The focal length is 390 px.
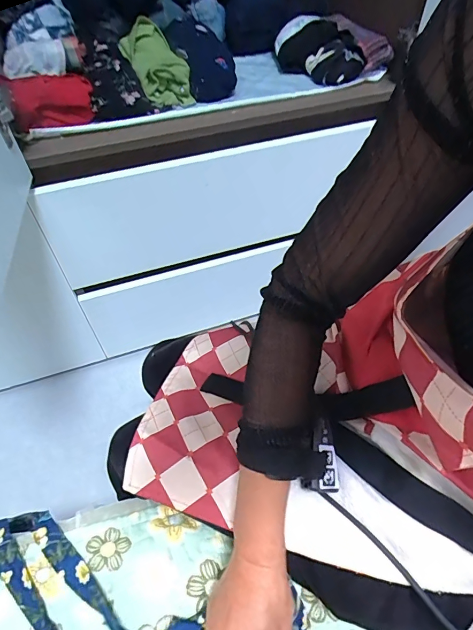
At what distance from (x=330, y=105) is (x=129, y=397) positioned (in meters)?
0.832

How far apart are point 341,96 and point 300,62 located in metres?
0.110

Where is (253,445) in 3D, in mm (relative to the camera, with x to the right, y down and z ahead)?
(15, 109, 330)

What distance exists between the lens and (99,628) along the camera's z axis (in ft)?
1.231

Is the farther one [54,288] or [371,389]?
[54,288]

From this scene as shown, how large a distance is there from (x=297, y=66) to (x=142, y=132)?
1.156ft

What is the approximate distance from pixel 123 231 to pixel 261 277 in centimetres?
37.7

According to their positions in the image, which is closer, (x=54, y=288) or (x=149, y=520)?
(x=149, y=520)

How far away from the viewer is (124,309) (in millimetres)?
959

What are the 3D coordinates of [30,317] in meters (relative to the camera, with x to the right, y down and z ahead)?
(-0.467, 0.005, 0.892)

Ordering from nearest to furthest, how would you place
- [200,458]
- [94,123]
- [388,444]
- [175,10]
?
1. [388,444]
2. [200,458]
3. [94,123]
4. [175,10]

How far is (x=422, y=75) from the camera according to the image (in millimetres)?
209

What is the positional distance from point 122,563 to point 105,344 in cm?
68.9

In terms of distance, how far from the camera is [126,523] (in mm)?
441

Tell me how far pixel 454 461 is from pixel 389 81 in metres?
0.787

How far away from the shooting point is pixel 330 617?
15.42 inches

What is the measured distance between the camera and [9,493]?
867 millimetres

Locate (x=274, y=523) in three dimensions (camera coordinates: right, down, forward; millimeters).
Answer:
(31, 171, 323)

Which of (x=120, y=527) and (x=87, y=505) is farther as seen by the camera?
(x=87, y=505)

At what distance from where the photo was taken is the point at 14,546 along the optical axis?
416 mm

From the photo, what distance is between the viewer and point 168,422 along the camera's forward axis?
1.450 ft

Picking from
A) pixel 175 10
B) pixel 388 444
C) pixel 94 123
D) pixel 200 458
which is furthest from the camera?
pixel 175 10

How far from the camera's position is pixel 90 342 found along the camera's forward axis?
3.322 feet
